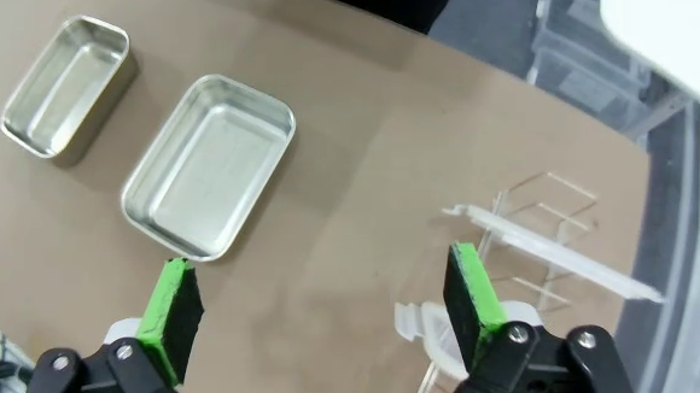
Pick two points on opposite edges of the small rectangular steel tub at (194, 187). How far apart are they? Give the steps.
Real size ≈ 12.7 cm
Edge pixels: (158, 135), (258, 195)
Size in the image = √((258 − 158)² + (195 − 135)²) = 117 px
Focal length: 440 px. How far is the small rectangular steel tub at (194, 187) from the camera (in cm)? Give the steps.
Distance = focal length × real size ÷ size in the image = 440 × 12.7 ÷ 117 = 47.8 cm
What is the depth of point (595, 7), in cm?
152.9
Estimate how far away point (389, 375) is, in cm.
41.0
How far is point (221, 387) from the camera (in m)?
0.407
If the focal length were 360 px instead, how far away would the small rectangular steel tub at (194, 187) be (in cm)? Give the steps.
Distance = focal length × real size ÷ size in the image = 360 × 12.7 ÷ 117 = 39.1 cm
